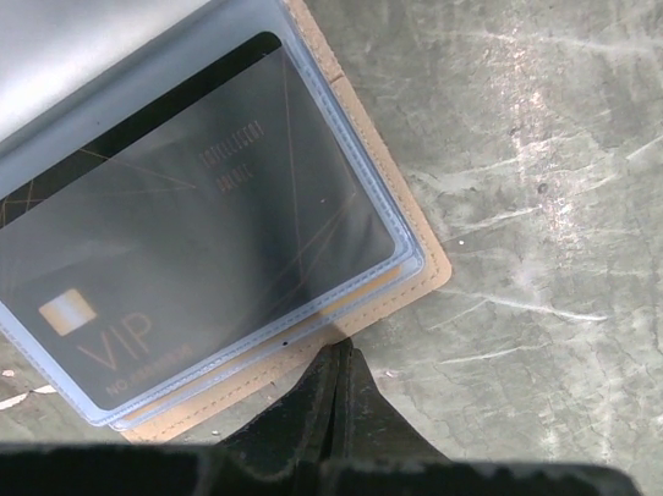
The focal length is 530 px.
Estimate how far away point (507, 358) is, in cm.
15.8
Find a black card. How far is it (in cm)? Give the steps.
Pixel: (200, 222)
Edge pixels: (25, 325), (334, 140)
Span in pixels = sqrt((334 - 25)^2 + (325 - 140)^2) = 360 px
True span: about 8.2 cm
Distance = focal length * true span / span in pixels = 530 * 8.2 / 360 = 12.1 cm
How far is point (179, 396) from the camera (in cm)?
13.9
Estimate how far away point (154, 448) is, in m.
0.034
